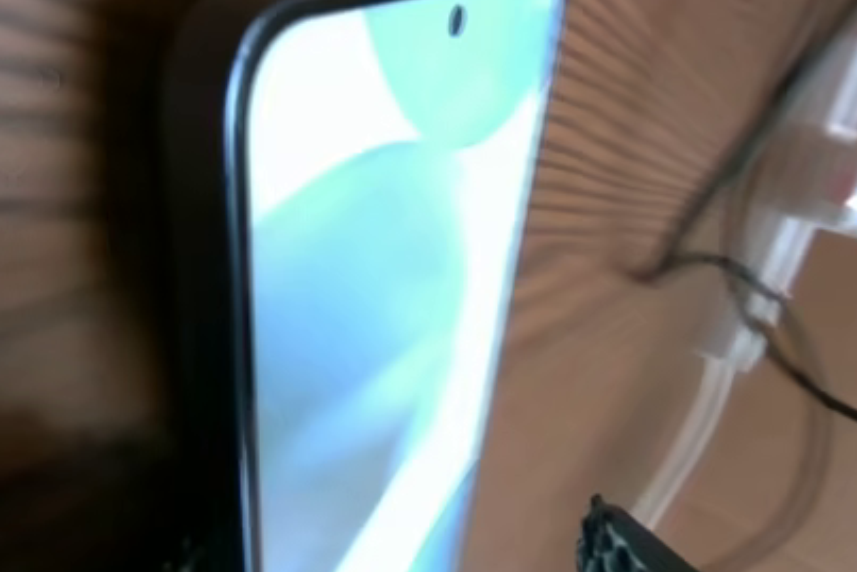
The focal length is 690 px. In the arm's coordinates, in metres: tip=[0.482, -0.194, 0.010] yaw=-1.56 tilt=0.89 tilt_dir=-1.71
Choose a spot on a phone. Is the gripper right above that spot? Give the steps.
Phone: pixel (358, 75)
Spot straight below the gripper: (328, 511)
Error right in the image ≈ 0.006 m
Error up in the image ≈ 0.061 m
Image right, in the arm's axes = (cos(yaw), sin(yaw)) = (cos(-1.56), sin(-1.56)) = (0.011, -1.000)
Image up, in the arm's axes = (-sin(yaw), cos(yaw)) = (1.000, 0.011)
Move = error right * image right + error up * image up = 0.006 * (0.011, -1.000) + 0.061 * (1.000, 0.011) = (0.061, -0.005) m
New position = tip + move = (0.482, -0.194) + (0.061, -0.005) = (0.543, -0.199) m
Distance to move = sqrt(0.061^2 + (-0.005)^2) = 0.061 m
Lined up (within 0.02 m)? 0.061 >= 0.02, so no
